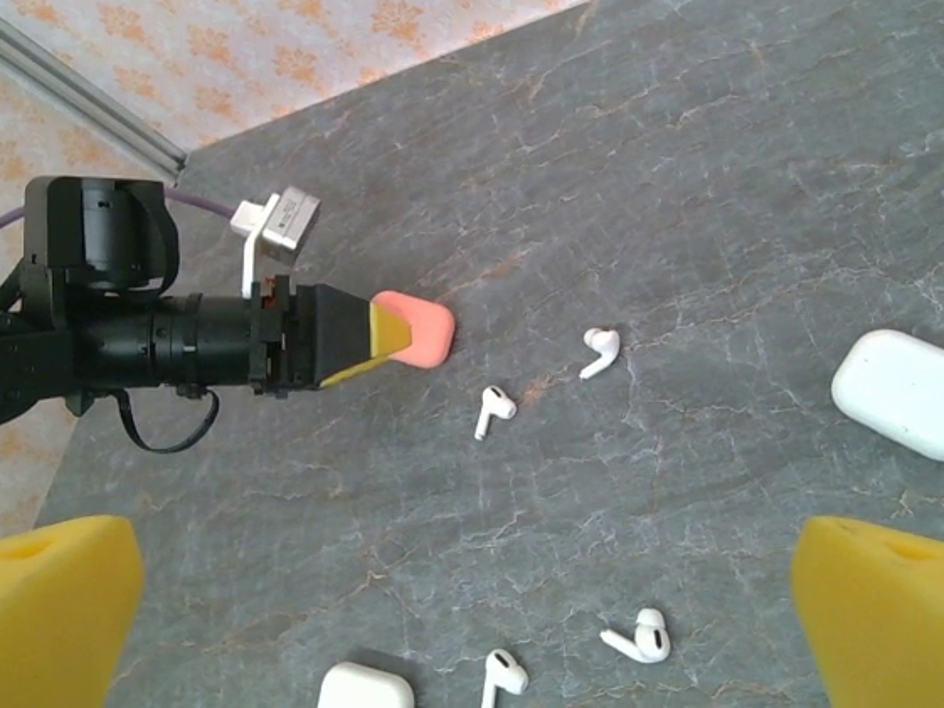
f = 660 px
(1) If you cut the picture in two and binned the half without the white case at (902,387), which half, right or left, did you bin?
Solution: Left.
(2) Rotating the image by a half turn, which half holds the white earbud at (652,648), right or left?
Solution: Left.
